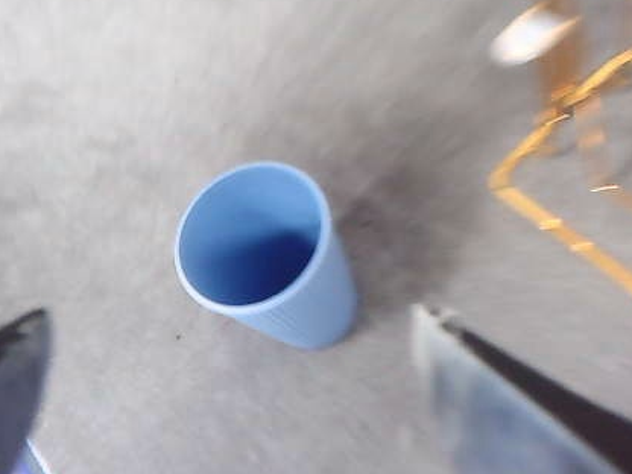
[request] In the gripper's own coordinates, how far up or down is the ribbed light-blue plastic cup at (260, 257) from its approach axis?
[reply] down 113mm
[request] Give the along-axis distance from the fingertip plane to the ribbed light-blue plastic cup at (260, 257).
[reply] 256mm
